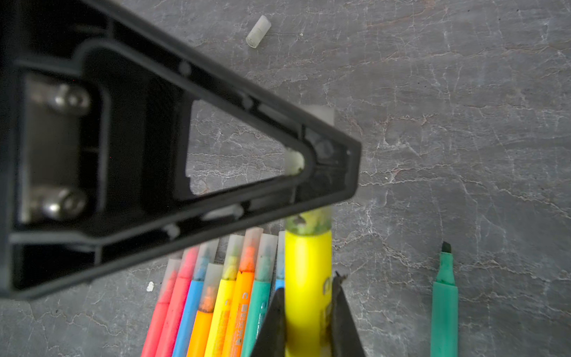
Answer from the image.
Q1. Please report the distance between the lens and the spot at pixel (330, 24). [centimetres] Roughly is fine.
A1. 27

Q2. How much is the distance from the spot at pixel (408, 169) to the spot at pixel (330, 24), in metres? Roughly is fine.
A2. 0.19

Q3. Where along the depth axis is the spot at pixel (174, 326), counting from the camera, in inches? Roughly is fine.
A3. 8

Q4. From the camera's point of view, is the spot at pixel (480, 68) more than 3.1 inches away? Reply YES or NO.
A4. YES.

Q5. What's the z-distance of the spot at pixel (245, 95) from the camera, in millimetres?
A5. 65

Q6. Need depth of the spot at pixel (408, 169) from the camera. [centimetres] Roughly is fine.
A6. 19

